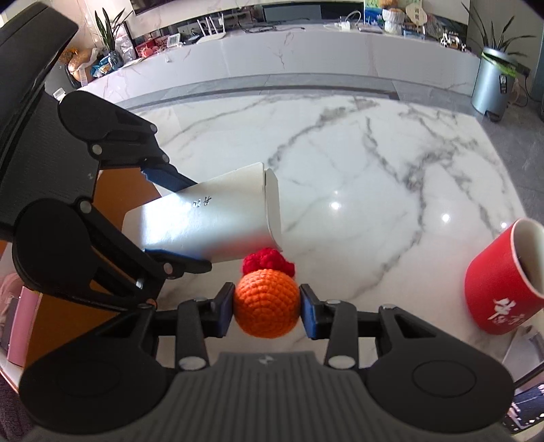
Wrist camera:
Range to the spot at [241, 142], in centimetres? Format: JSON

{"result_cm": 39.0}

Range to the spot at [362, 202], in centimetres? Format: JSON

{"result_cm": 28.8}

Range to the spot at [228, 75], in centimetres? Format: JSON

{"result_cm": 151.2}

